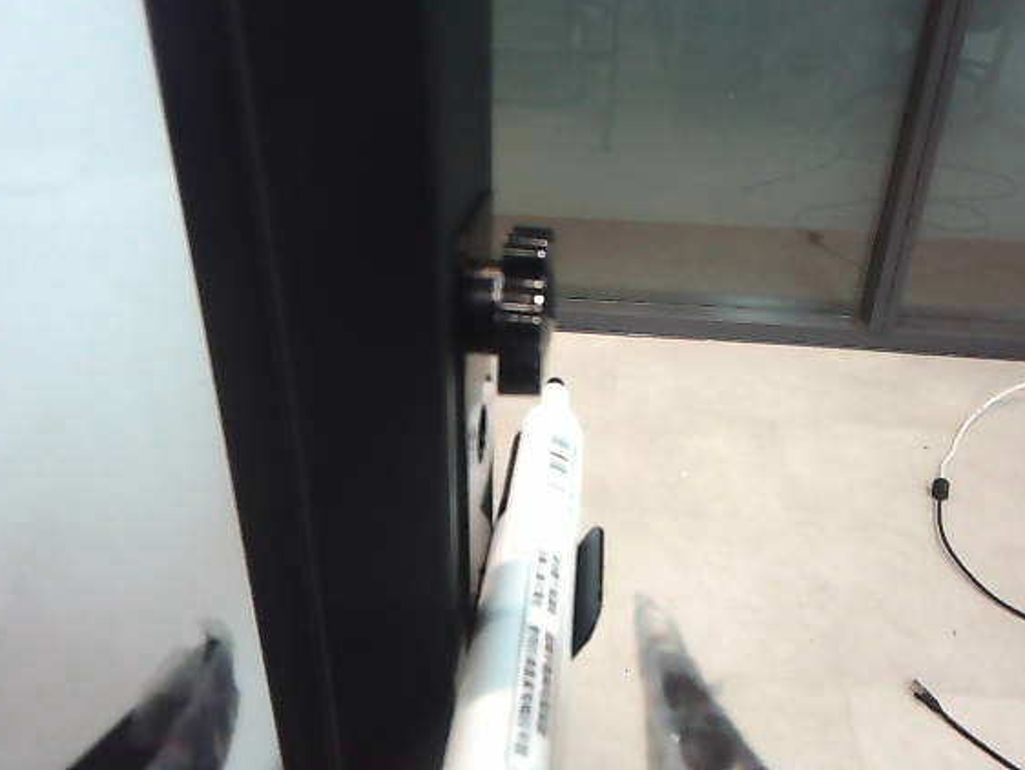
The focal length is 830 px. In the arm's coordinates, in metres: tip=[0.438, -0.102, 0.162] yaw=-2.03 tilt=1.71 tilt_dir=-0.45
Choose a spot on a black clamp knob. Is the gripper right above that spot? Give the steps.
Black clamp knob: at (515, 285)
Where the gripper would land: (436, 733)
Offset right in the picture ≈ 0.007 m
Offset up in the picture ≈ 0.020 m
Picture right, in the arm's axes = (cos(yaw), sin(yaw)) = (cos(-2.03), sin(-2.03)) = (-0.443, -0.896)
Picture up, in the arm's axes = (-sin(yaw), cos(yaw)) = (0.896, -0.443)
Move = offset right · picture right + offset up · picture up = 0.007 · (-0.443, -0.896) + 0.020 · (0.896, -0.443) = (0.015, -0.015) m
Goal = tip + move = (0.438, -0.102) + (0.015, -0.015) = (0.453, -0.117) m
Length of the move = √(0.015² + (-0.015)²) = 0.021 m
Lined up (within 0.02 m)? 0.021 ≥ 0.02, so no
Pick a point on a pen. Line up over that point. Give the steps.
Pen: at (533, 572)
Where the gripper would land: (436, 733)
Offset right in the picture ≈ 0.011 m
Offset up in the picture ≈ 0.027 m
Picture right, in the arm's axes = (cos(yaw), sin(yaw)) = (cos(-2.03), sin(-2.03)) = (-0.443, -0.896)
Picture up, in the arm's axes = (-sin(yaw), cos(yaw)) = (0.896, -0.443)
Move = offset right · picture right + offset up · picture up = 0.011 · (-0.443, -0.896) + 0.027 · (0.896, -0.443) = (0.019, -0.022) m
Goal = tip + move = (0.438, -0.102) + (0.019, -0.022) = (0.457, -0.124) m
Length of the move = √(0.019² + (-0.022)²) = 0.029 m
Lined up to begin with (within 0.02 m)? 0.029 ≥ 0.02, so no
